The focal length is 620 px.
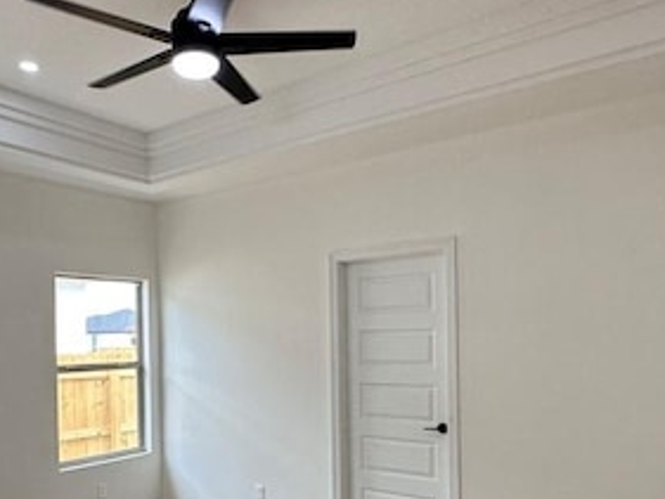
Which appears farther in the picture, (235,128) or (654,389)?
(235,128)

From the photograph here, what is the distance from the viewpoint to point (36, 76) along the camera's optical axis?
3607mm

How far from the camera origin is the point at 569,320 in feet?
11.5

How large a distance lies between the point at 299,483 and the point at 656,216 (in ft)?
9.15

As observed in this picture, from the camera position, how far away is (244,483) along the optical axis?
4574mm

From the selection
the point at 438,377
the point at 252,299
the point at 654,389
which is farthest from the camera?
the point at 252,299

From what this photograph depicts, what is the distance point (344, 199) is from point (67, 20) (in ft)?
6.71

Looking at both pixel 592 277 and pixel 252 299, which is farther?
pixel 252 299

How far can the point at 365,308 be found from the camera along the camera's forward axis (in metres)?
4.31

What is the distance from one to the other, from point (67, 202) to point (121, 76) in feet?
7.03

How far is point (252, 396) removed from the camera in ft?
15.2

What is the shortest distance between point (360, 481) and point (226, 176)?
7.77ft

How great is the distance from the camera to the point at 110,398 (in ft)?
15.9

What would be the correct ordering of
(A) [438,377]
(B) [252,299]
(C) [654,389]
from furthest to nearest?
(B) [252,299] > (A) [438,377] > (C) [654,389]

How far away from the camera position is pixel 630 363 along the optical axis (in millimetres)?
3309

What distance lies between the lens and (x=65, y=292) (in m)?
4.61

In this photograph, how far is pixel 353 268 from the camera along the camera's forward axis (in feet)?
14.4

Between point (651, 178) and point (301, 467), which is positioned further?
point (301, 467)

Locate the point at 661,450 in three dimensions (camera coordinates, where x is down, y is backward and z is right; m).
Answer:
(1.04, -3.18, 1.63)

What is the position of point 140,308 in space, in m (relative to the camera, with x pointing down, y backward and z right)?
(0.54, -5.20, -1.66)

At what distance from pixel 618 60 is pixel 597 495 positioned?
2.14 meters

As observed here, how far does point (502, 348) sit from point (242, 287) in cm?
203

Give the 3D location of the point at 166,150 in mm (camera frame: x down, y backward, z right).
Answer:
(-677, -4564, -1218)
